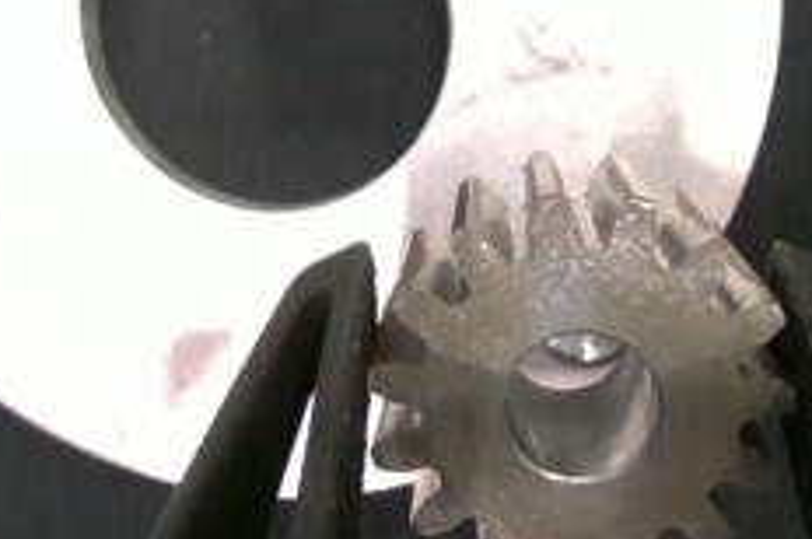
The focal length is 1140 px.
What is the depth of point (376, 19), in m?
0.16
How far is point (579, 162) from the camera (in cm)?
15.6
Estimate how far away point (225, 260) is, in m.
0.16
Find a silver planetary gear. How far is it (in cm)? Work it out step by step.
Location: (579, 404)
Edges: (382, 330), (768, 418)
Apparent size = √((768 − 382)² + (418 − 330)²) = 396 px
Physical size ≈ 3.8 cm
Distance from the camera = focal length × physical size / apparent size = 1140 × 3.8 / 396 = 10.9 cm
